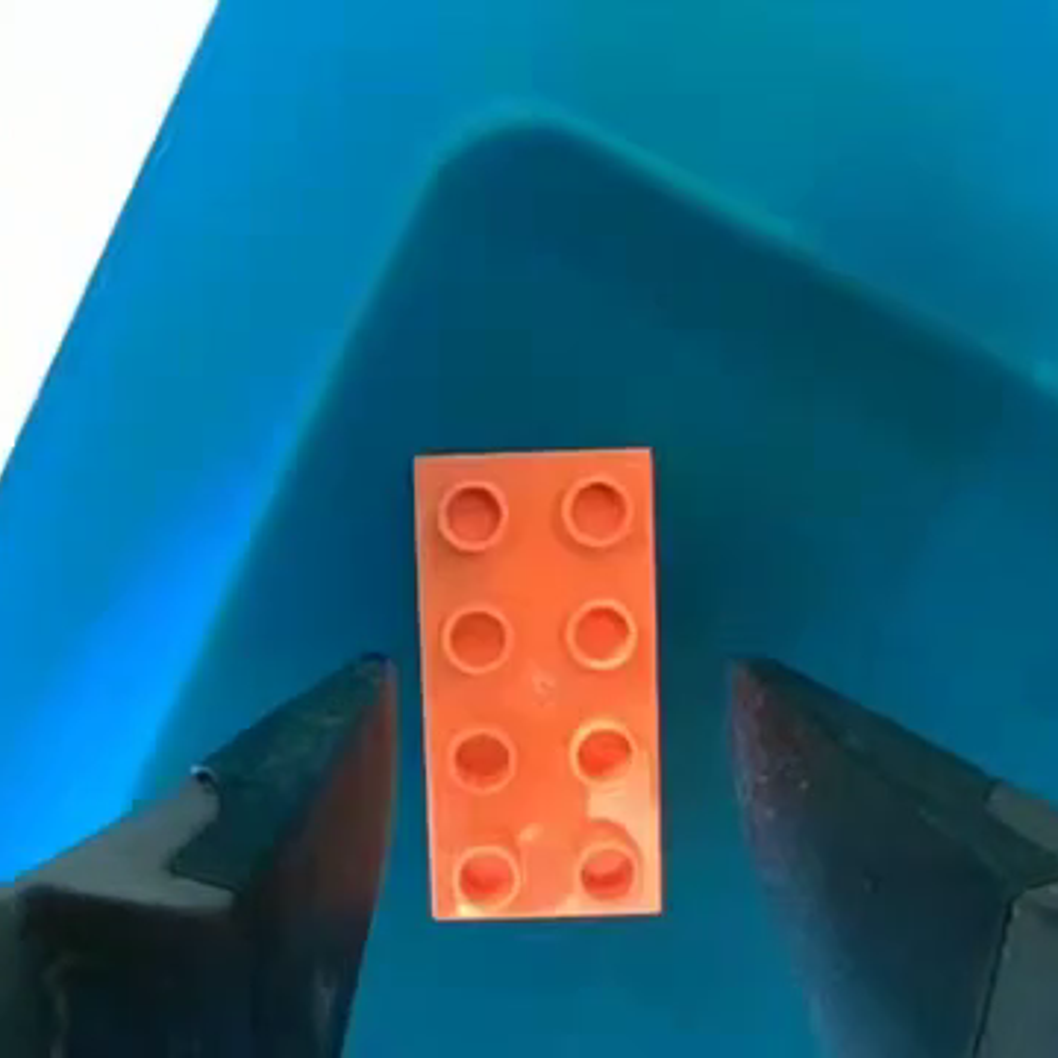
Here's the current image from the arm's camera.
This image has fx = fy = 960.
Longest visible extent of the orange two-by-four block at [533, 530]?
A. 12.3cm B. 5.7cm C. 1.2cm D. 2.7cm
B. 5.7cm

Judging by the image, how wide do you think the orange two-by-four block at [533, 530] is?
2.8cm

